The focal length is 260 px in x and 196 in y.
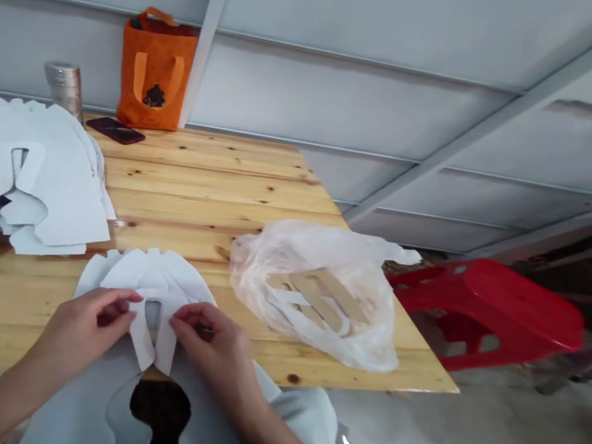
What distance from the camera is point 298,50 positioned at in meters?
0.70

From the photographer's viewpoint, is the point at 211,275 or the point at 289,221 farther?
the point at 289,221

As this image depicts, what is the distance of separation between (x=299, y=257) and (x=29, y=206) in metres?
0.42

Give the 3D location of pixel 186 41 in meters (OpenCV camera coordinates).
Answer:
(-0.195, -0.488, 0.464)

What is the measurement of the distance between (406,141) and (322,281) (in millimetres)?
861

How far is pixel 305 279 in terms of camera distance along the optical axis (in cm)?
48.4

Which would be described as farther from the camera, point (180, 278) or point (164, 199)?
point (164, 199)

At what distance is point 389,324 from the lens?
18.10 inches

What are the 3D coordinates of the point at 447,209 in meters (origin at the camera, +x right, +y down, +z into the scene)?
(0.595, -0.079, 1.554)

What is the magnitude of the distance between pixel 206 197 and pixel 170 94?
1.091 ft

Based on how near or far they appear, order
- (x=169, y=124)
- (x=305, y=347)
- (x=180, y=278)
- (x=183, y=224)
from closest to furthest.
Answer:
(x=180, y=278) → (x=305, y=347) → (x=183, y=224) → (x=169, y=124)

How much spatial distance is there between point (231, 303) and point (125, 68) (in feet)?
2.17

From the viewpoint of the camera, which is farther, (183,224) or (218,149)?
(218,149)

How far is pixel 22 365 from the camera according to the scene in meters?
0.16

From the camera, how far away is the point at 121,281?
11.54 inches

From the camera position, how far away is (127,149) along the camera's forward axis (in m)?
0.52

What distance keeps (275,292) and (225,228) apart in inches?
6.46

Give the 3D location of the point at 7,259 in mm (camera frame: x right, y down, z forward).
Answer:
(-375, 78, 233)

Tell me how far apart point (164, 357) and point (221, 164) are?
548mm

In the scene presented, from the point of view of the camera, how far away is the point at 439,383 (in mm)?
471

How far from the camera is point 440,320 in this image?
1609 millimetres

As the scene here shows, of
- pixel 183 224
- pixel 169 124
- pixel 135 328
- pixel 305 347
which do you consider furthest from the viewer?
pixel 169 124

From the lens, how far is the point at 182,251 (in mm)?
396
